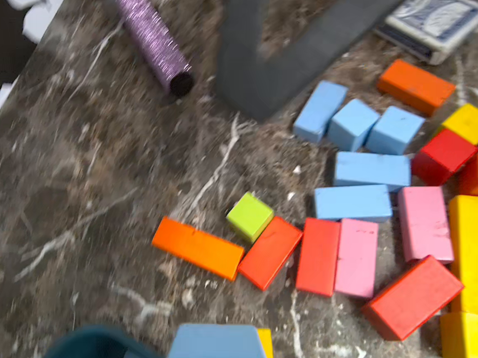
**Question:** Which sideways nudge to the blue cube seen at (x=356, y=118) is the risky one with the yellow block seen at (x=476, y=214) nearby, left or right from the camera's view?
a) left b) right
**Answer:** b)

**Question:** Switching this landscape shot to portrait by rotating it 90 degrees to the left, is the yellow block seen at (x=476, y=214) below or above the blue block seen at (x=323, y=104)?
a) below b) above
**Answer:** b)

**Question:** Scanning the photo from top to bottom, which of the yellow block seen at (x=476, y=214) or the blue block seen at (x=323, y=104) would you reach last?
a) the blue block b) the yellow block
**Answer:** b)

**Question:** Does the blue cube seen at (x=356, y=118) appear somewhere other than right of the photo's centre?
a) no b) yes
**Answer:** a)

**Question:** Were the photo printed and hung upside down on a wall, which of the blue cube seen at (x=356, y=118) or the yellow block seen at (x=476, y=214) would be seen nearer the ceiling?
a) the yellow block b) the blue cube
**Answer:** a)

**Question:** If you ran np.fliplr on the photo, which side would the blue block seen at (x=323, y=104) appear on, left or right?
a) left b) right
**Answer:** a)

